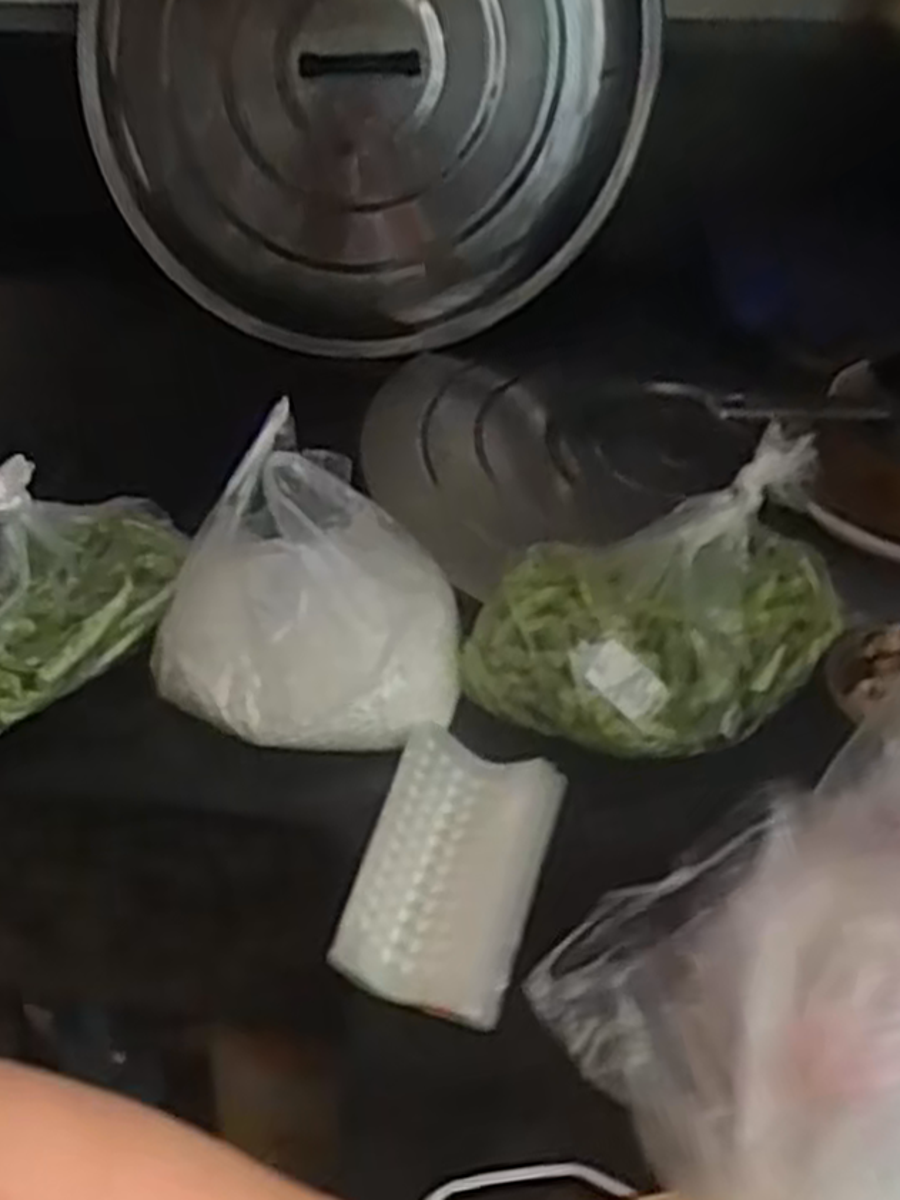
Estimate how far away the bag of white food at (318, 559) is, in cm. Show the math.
Edge pixels: (286, 398), (286, 749)
Actual span ≈ 22.3 cm
Span in pixels = 749 - 398 = 351 px
Focal length ≈ 1140 px
Depth = focal length × actual span / span in pixels = 1140 × 22.3 / 351 = 72.4 cm
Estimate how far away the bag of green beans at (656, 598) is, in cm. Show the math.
Edge pixels: (461, 650), (812, 471)
Actual span ≈ 25.1 cm
Span in pixels = √((812 - 461)² + (650 - 471)²) = 394 px
Depth = focal length × actual span / span in pixels = 1140 × 25.1 / 394 = 72.6 cm
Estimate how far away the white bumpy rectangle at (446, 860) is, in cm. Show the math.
Edge pixels: (482, 758), (401, 1006)
Actual span ≈ 15.2 cm
Span in pixels = √((482 - 401)² + (1006 - 758)²) = 261 px
Depth = focal length × actual span / span in pixels = 1140 × 15.2 / 261 = 66.4 cm
